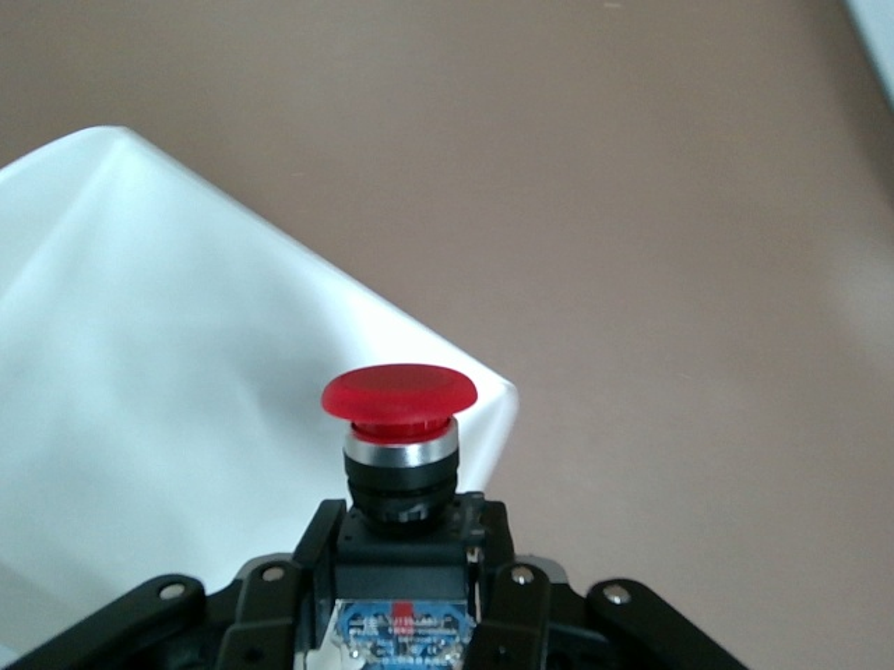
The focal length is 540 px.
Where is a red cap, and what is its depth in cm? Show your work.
Pixel: (398, 404)
Endpoints: (321, 404), (472, 404)
Apparent size = 472 − 321 = 151 px
Actual size ≈ 3.8 cm
Distance = focal length × actual size ÷ apparent size = 540 × 3.8 ÷ 151 = 13.6 cm
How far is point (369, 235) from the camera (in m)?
0.441
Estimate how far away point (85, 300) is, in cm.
30.1
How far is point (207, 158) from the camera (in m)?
0.431
